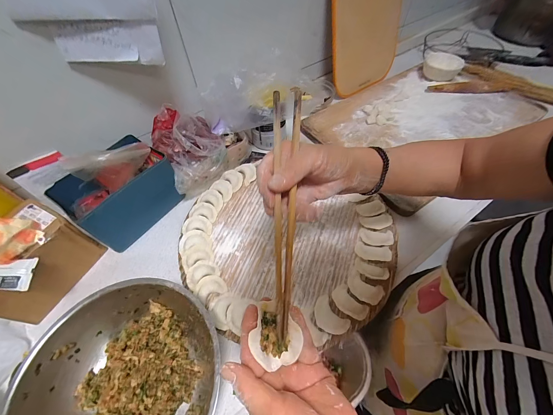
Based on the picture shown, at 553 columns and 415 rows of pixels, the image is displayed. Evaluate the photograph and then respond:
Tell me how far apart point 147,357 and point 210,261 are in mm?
176

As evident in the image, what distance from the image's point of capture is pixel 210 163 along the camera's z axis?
0.574 meters

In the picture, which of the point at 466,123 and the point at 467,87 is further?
the point at 467,87

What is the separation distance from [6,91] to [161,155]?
0.853ft

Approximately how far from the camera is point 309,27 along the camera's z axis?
2.203 feet

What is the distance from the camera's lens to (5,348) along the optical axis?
0.422 meters

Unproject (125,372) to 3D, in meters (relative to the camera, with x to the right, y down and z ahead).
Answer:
(-0.225, 0.244, 0.367)

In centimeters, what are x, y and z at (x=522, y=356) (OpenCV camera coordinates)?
(18.3, 11.1, 18.4)

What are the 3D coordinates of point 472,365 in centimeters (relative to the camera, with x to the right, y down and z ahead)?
(17.6, 14.2, 22.3)

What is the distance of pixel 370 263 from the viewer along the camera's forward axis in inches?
18.38

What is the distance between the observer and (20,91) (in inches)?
17.09

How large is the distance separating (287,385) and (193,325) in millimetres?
267

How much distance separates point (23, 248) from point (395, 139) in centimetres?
80.7

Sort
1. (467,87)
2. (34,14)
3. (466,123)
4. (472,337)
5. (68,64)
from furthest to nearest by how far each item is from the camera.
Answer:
(467,87) > (466,123) > (68,64) > (34,14) > (472,337)

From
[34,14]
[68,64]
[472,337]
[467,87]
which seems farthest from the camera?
[467,87]

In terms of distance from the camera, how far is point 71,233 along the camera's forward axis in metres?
0.449

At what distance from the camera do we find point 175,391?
365mm

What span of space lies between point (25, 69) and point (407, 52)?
1.199 meters

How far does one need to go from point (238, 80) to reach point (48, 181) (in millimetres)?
463

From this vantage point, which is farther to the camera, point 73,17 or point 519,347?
point 73,17

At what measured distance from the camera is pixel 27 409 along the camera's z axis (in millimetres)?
331

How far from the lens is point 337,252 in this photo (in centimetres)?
48.6
